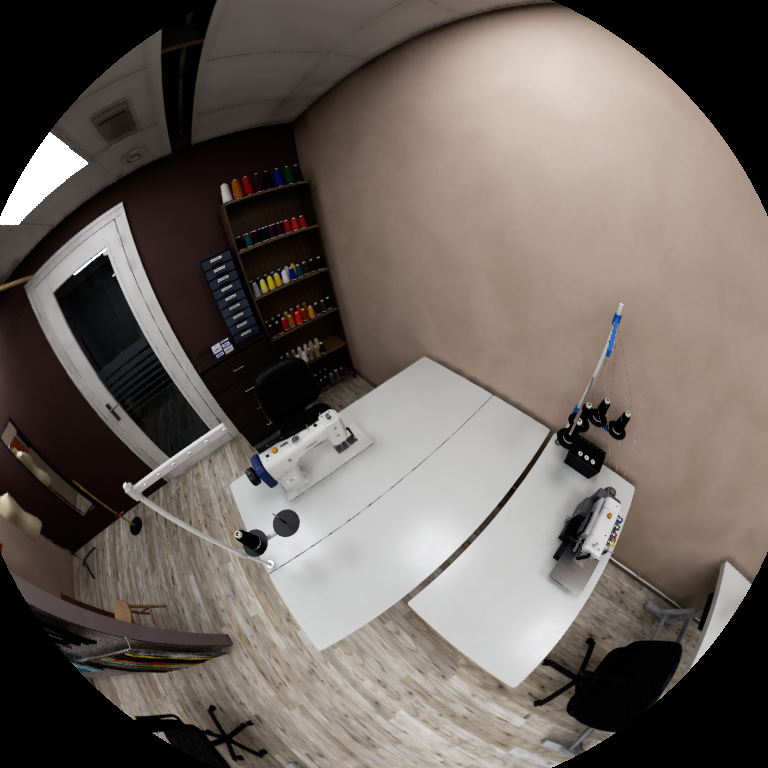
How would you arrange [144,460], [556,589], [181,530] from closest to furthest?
[556,589], [181,530], [144,460]

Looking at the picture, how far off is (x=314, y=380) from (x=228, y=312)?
0.895 meters

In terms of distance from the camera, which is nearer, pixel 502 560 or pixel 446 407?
pixel 502 560

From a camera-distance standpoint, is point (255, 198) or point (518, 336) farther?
point (255, 198)

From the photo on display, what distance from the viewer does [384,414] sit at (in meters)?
1.357

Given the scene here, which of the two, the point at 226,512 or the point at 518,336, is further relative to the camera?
the point at 226,512

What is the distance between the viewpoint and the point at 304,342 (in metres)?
2.492

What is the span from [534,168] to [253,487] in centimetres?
184.0

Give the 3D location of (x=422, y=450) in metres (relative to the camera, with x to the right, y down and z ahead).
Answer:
(0.182, 0.314, 1.157)

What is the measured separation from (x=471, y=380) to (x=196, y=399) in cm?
236.4

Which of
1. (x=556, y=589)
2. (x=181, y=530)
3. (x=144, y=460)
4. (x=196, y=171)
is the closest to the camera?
(x=556, y=589)

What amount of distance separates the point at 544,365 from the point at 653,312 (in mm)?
575

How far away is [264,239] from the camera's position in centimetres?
154.7

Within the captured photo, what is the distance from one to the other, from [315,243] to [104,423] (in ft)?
8.707

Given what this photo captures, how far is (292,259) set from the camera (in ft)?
6.502

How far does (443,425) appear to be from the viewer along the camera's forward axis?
1.248 metres

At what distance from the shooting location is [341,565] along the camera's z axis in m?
0.795

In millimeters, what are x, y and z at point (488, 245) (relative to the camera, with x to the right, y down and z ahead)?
(451, -598, 914)

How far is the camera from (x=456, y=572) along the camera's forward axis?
0.722 meters

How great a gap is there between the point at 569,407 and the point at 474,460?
53.6 cm

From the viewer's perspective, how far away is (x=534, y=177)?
57.3 cm

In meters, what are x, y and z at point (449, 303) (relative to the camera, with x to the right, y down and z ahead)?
(0.355, -0.437, 1.293)

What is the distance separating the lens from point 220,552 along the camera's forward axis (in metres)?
1.456
